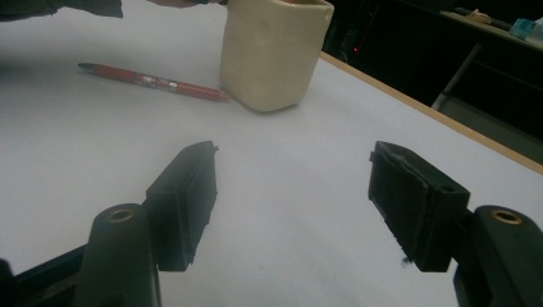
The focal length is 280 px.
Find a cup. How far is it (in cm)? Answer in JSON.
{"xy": [275, 51], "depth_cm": 24.4}
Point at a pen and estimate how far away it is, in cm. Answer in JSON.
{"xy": [150, 81], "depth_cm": 27.7}
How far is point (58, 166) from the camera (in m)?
0.180
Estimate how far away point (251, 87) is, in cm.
26.9
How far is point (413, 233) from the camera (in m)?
0.077
